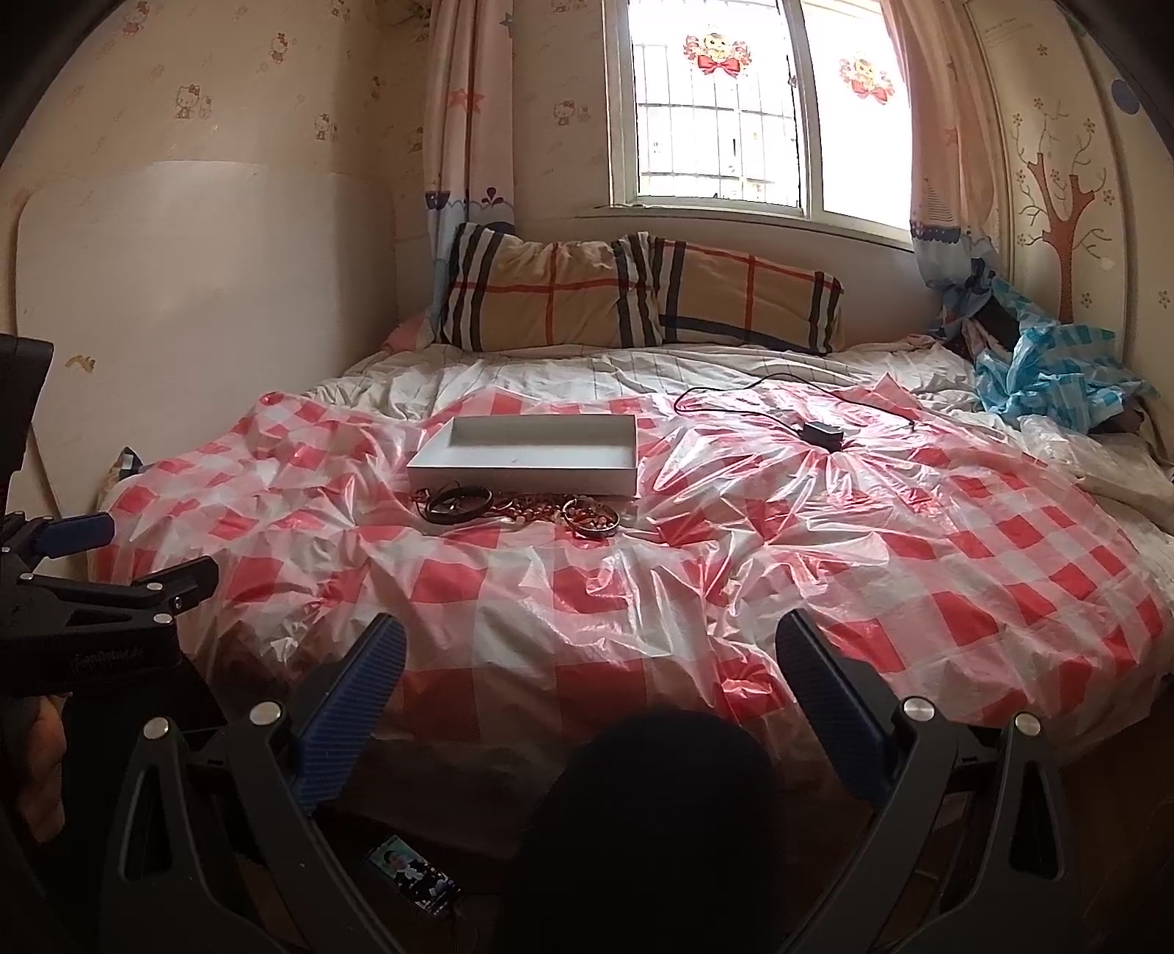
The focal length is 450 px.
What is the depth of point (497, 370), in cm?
109.2
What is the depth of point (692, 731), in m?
0.241
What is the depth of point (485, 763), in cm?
27.2
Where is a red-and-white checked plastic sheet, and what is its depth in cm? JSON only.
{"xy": [952, 561], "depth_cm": 32.6}
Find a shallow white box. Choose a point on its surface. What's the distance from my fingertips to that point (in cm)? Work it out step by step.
Where the fingertips would meet: pixel (593, 616), depth ≈ 12.9 cm
Shallow white box: pixel (499, 452), depth ≈ 65.3 cm
Ahead = object depth - fingertip depth = 65.3 - 12.9 = 52.4 cm
Right of the fingertips ≈ -13.4 cm
Down from the fingertips ≈ -9.5 cm
Straight-line distance = sqrt(ahead^2 + right^2 + down^2) = sqrt(52.4^2 + (-13.4)^2 + (-9.5)^2) = 54.9 cm
